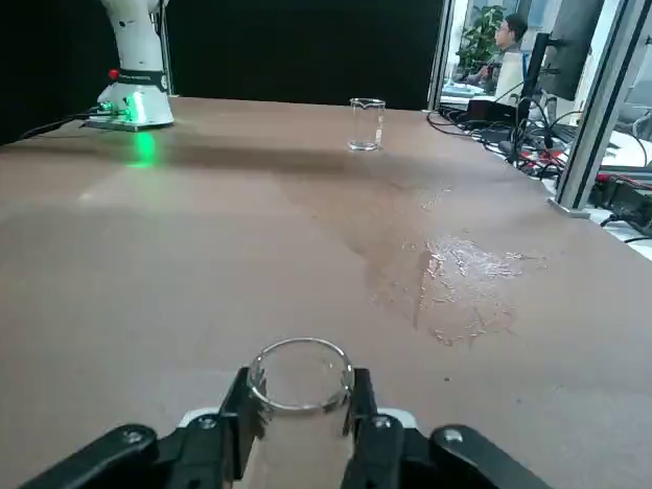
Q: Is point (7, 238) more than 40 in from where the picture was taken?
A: No
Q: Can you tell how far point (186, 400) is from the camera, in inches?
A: About 11.9 in
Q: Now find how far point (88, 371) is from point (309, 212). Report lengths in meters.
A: About 0.396 m
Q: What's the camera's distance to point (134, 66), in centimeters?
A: About 106.3 cm
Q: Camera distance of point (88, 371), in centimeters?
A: About 32.2 cm
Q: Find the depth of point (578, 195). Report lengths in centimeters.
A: About 70.5 cm
